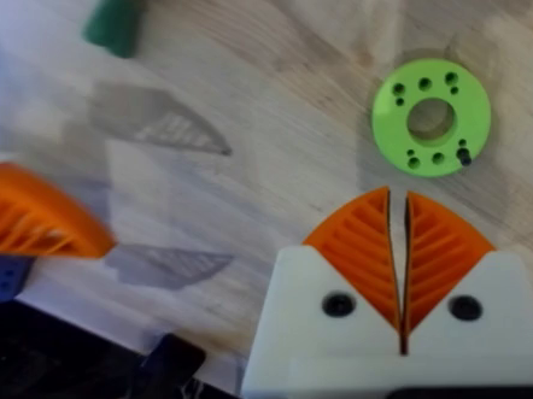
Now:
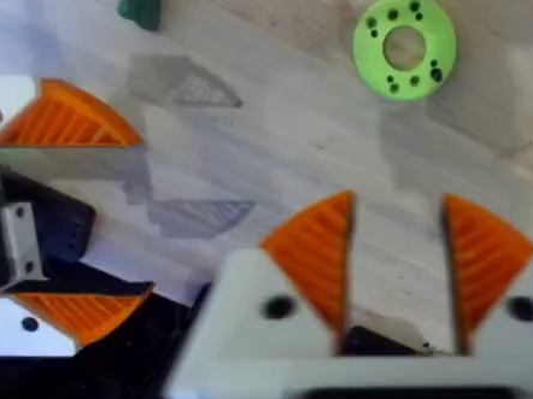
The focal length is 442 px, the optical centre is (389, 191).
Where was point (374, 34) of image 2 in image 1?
[400, 102]
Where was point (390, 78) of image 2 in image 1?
[410, 152]
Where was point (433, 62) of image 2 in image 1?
[462, 141]
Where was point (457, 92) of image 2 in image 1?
[481, 172]
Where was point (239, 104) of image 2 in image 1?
[227, 152]
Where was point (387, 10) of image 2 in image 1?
[419, 78]
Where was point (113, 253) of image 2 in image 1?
[57, 293]
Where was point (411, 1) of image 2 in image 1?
[448, 72]
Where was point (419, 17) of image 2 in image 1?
[453, 91]
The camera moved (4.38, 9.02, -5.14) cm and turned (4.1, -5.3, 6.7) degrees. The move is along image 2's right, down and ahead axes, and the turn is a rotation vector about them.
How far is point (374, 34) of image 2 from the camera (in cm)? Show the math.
In image 1: (400, 102)
Lens distortion: small
With the camera's turn undone = (400, 102) rotated by (-4.1, 5.3, -6.7) degrees = (432, 131)
Disparity in y = 131 - 34 = 97 px
Pixels from centre = 131 - 191 = -60 px
Depth = (focal length · move down - pixels from centre · move ahead) / disparity = (442 · 9.02 - (-60) · (-5.14)) / 97 = (3986.84 - 308.4) / 97 = 3678.44 / 97 = 37.9 cm
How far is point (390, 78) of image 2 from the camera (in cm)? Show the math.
In image 1: (410, 152)
Lens distortion: small
With the camera's turn undone = (410, 152) rotated by (-4.1, 5.3, -6.7) degrees = (448, 179)
Disparity in y = 179 - 78 = 101 px
Pixels from centre = 179 - 191 = -12 px
Depth = (focal length · move down - pixels from centre · move ahead) / disparity = (442 · 9.02 - (-12) · (-5.14)) / 101 = (3986.84 - 61.68) / 101 = 3925.16 / 101 = 38.9 cm
